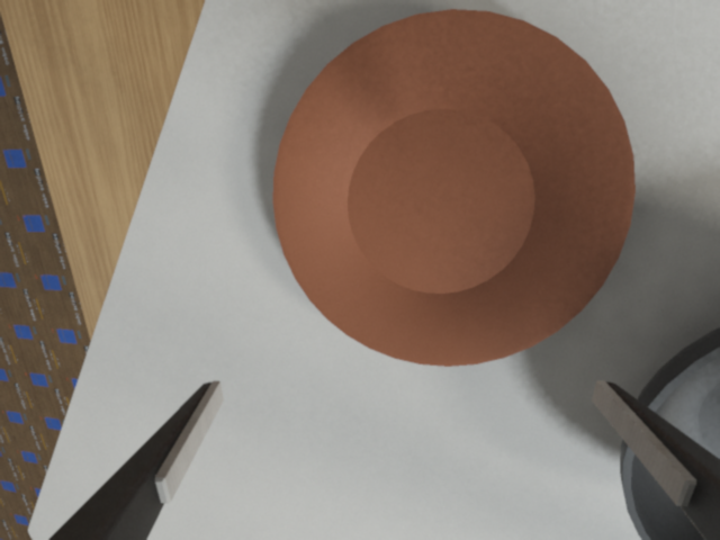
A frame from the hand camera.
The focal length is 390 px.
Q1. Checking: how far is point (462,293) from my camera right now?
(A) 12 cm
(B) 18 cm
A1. (B)

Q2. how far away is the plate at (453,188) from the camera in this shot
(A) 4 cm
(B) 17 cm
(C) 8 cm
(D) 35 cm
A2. (B)

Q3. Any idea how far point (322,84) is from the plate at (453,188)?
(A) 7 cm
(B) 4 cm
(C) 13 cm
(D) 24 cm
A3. (A)

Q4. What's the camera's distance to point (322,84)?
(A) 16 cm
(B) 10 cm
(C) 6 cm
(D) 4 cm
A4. (A)

